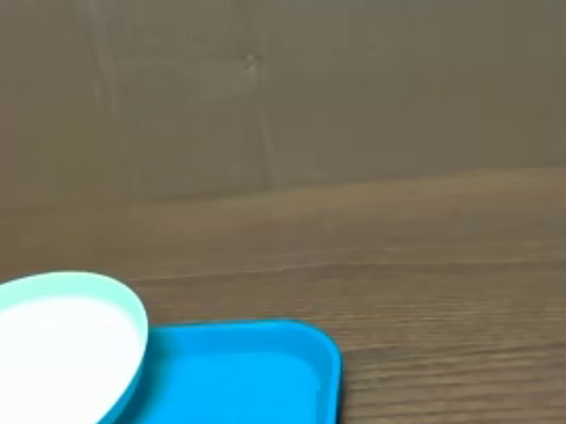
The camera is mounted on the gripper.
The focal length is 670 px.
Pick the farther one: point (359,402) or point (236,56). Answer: Point (236,56)
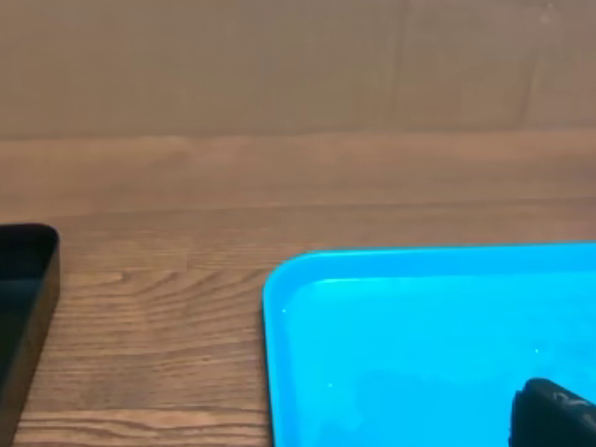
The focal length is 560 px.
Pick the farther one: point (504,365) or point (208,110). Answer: Point (208,110)
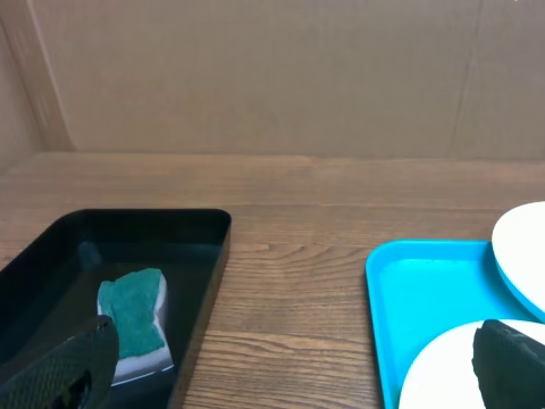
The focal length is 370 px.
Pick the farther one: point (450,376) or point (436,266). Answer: Point (436,266)
